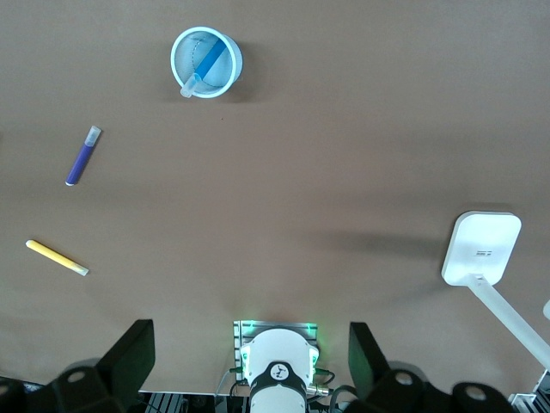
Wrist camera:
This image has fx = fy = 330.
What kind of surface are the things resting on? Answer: They are on a plain, smooth, brownish-grey surface.
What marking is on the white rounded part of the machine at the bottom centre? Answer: A small round logo
Robot, how far forward along the gripper's axis is the cup at pixel column 228, row 45 from your fingertips? Give it in cm. A rough figure will do. Return JSON. Answer: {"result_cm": 31}
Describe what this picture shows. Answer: A robot's gripper is seen from above over a brownish surface with a yellow pen-like stick, a blue pen-like stick, a pale blue cup holding another blue one, and a white device with a flat rounded head on an arm.
